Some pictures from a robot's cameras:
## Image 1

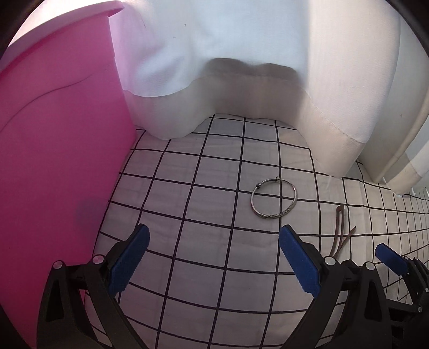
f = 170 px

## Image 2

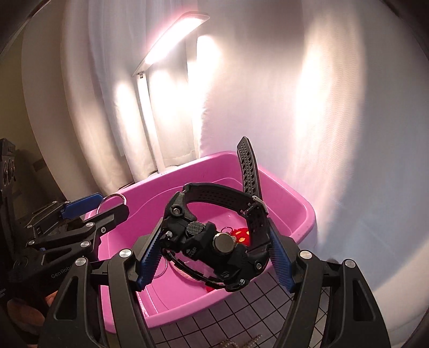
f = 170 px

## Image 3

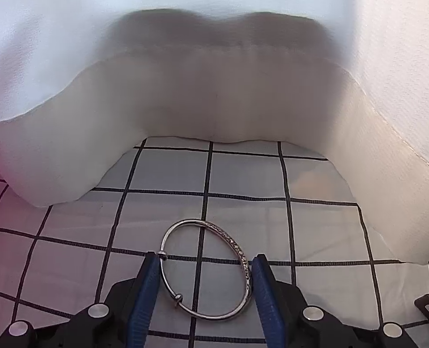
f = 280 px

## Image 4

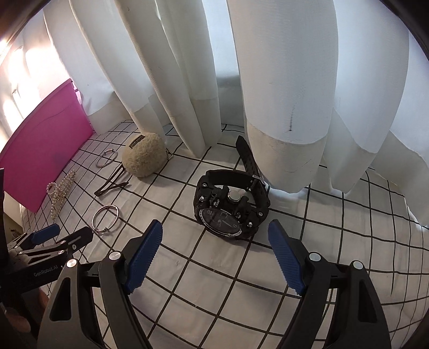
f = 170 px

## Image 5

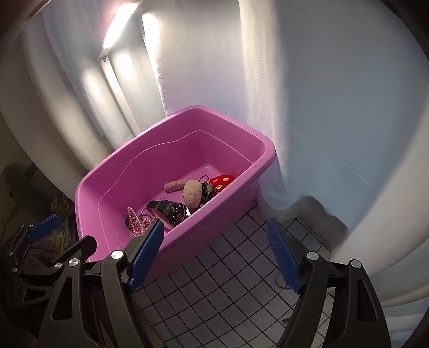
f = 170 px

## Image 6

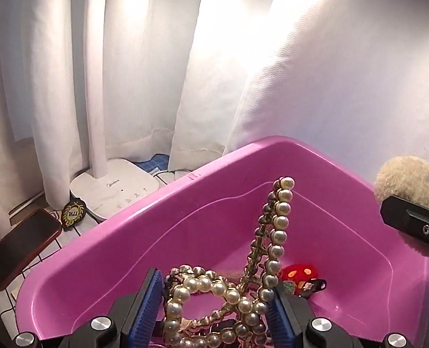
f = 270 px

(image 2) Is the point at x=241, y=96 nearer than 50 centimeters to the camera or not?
yes
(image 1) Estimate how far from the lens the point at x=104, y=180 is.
About 15 centimeters from the camera.
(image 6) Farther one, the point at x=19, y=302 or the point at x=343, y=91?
The point at x=343, y=91 is further.
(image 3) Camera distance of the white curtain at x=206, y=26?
Looks like 13 centimeters.
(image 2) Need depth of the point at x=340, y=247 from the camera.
About 21 centimeters from the camera.
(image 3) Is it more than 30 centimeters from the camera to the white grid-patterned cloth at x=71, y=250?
no
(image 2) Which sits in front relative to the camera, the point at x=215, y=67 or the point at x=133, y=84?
The point at x=215, y=67 is in front.
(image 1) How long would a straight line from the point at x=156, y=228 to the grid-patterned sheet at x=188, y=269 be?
The distance is about 5 centimeters.
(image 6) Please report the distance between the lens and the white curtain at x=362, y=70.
Roughly 28 centimeters from the viewpoint.
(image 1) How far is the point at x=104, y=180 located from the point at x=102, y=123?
About 6 centimeters, straight-line.
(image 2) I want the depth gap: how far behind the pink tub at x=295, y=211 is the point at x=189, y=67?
Something like 10 centimeters.
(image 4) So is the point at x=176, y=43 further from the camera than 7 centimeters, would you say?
yes
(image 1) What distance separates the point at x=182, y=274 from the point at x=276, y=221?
Somewhere around 10 centimeters.
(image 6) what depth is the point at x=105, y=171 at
Somewhere near 46 centimeters.
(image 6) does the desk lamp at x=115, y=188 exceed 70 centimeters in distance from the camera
no
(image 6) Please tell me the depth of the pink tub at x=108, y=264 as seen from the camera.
Roughly 19 centimeters.
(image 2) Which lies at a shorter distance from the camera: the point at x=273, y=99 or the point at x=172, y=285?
The point at x=273, y=99, it seems.
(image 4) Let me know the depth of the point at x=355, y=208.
It's roughly 14 centimeters from the lens.
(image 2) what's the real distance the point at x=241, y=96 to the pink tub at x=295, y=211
About 23 centimeters apart.
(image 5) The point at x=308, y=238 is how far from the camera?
The point at x=308, y=238 sits about 32 centimeters away.
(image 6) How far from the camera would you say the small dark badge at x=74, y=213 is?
About 40 centimeters.
